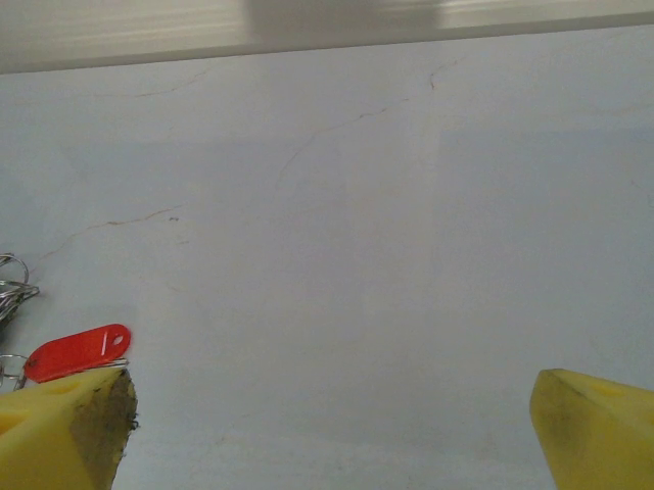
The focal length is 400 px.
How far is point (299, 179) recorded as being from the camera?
26.3cm

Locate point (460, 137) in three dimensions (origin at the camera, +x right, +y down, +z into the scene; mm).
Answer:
(91, -73, 270)

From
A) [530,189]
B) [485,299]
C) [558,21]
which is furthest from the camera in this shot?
[558,21]

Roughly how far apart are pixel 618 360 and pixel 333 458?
0.400 ft

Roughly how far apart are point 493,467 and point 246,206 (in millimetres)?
186

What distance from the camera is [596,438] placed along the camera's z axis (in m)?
0.073

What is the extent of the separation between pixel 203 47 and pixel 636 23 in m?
0.414

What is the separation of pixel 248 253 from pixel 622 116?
0.845ft

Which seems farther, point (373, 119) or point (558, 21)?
point (558, 21)

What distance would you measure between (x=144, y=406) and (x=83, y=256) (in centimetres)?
11.4

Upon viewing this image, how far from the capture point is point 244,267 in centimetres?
22.0

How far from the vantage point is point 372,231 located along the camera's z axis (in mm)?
226

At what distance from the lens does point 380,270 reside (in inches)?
8.16

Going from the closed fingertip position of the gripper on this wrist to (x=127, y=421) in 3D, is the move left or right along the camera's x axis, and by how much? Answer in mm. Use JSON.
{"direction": "left", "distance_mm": 47}

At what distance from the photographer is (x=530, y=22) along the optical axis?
1.223 ft

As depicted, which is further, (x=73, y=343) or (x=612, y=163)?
(x=612, y=163)

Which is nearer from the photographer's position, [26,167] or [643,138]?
[643,138]

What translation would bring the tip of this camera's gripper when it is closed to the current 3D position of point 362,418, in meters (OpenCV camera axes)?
(0.014, 0.036, 0.067)

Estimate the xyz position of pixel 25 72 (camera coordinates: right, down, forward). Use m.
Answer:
(-0.337, -0.193, 0.446)

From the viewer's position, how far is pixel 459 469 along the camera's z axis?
14.5cm

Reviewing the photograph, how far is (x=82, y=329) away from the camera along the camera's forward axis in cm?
20.8

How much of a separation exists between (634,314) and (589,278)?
0.023m

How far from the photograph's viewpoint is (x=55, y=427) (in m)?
0.069

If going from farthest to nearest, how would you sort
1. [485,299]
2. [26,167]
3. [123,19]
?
[123,19] → [26,167] → [485,299]

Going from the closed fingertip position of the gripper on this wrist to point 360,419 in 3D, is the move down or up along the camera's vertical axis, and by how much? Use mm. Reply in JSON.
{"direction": "down", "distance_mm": 36}

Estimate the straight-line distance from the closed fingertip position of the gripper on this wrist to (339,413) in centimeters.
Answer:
7.8

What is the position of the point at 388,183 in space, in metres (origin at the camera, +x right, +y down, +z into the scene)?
(0.040, -0.038, 0.250)
